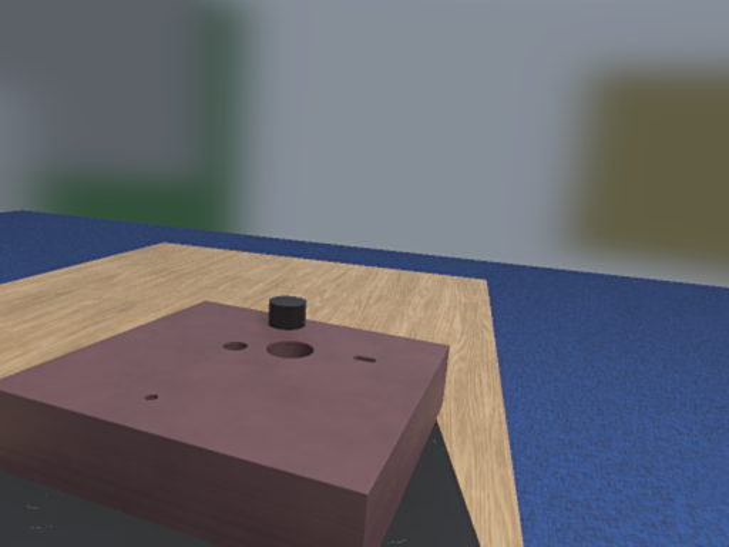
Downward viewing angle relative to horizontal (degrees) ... 13°
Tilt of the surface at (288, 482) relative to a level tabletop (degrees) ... 90°
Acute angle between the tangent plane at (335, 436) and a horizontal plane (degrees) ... 0°
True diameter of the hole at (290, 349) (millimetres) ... 33 mm
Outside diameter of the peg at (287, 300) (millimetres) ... 29 mm
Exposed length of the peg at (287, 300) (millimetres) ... 19 mm
